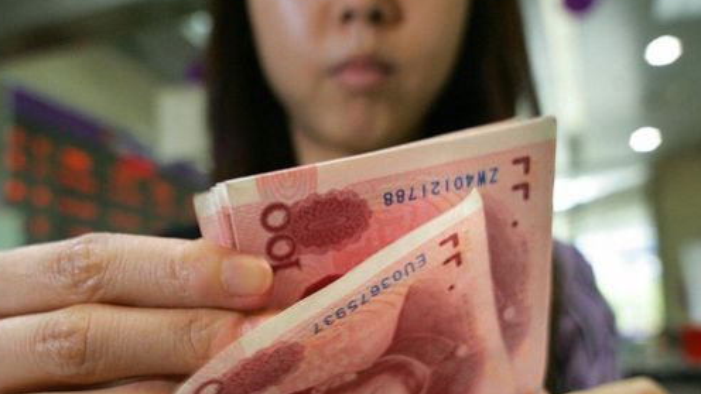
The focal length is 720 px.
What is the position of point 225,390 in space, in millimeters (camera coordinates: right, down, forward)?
(-59, 90, 336)

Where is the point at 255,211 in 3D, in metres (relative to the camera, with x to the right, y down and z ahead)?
(-0.05, 0.01, 0.34)

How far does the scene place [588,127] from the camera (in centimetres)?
265

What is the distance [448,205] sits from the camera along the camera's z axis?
14.3 inches

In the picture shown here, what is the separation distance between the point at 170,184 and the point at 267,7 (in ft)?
7.80

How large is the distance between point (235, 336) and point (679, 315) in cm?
234

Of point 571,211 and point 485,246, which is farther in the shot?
point 571,211

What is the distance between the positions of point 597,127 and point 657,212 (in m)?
0.38

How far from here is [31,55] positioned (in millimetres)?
2587

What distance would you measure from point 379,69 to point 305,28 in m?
0.08

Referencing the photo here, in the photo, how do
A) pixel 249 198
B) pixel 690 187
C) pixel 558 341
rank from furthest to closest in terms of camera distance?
1. pixel 690 187
2. pixel 558 341
3. pixel 249 198

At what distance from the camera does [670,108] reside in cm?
238

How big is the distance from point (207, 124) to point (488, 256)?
1.74ft

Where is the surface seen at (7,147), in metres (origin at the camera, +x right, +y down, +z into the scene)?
(-1.25, -0.18, 2.59)

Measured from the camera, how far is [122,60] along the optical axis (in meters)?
2.69

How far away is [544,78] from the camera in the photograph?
255 cm

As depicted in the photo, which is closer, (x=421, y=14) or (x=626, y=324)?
(x=421, y=14)

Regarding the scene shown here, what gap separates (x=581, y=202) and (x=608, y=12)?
737 mm

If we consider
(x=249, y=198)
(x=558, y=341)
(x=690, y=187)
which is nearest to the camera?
(x=249, y=198)

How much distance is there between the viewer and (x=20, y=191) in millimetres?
2531

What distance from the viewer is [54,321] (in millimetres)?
356

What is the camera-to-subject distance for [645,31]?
2276mm

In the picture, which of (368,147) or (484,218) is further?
(368,147)
